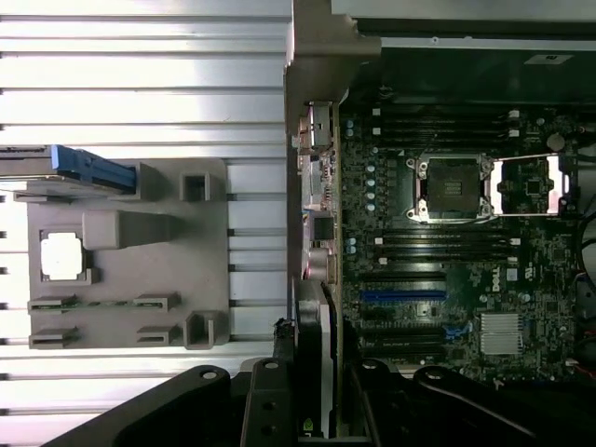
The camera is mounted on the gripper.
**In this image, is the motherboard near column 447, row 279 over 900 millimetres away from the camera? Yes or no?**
no

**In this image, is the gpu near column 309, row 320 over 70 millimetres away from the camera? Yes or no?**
yes

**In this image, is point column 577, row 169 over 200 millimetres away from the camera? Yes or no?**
yes

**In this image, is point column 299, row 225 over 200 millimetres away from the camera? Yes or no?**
yes

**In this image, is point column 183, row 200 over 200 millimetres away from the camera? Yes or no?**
yes

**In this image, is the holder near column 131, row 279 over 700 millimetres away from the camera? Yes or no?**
no

